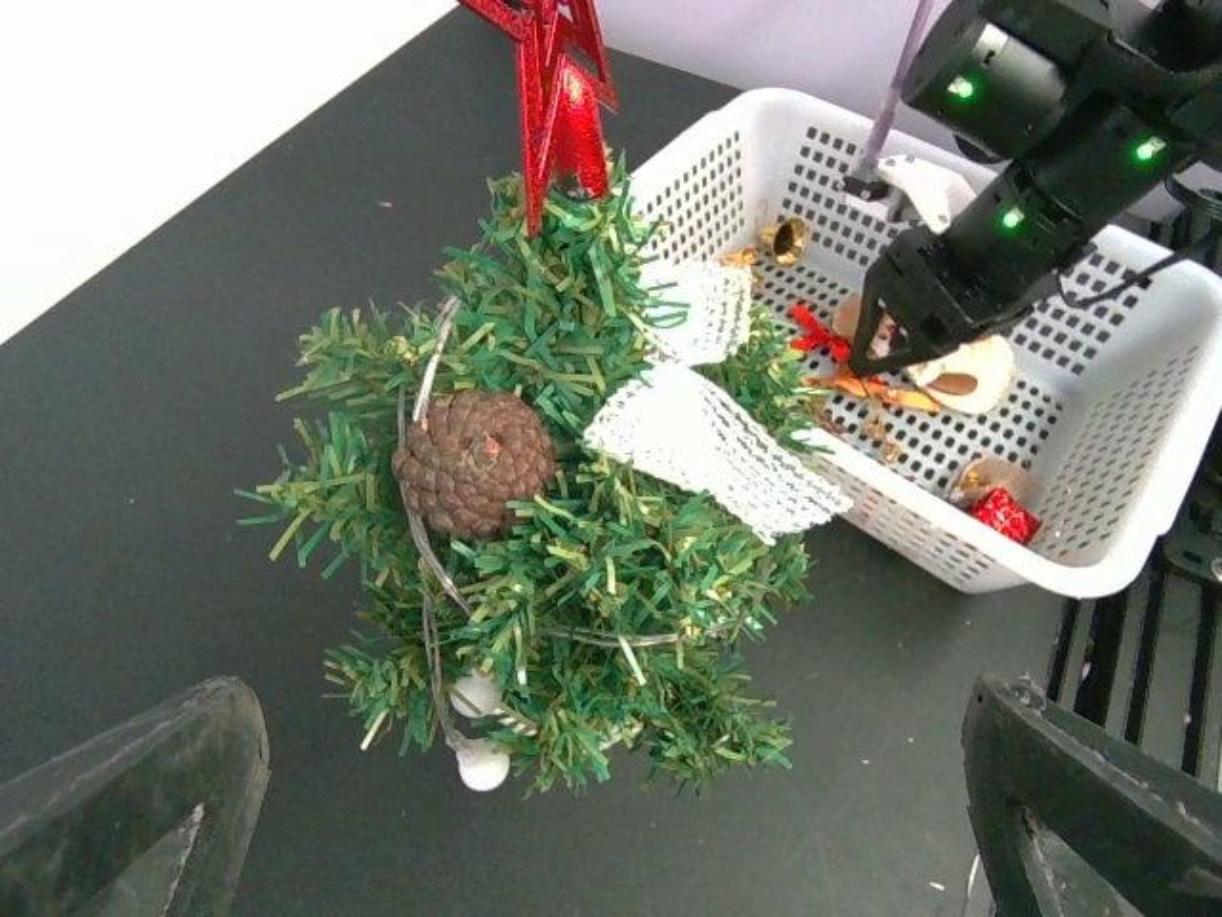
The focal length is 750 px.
The physical width of the pine cone comes out to 3 centimetres.
The segment joining the white basket at 1110,411 and the white bulb at 472,696 has a length of 45 centimetres.
From the look of it, the white basket is 47 centimetres from the camera.
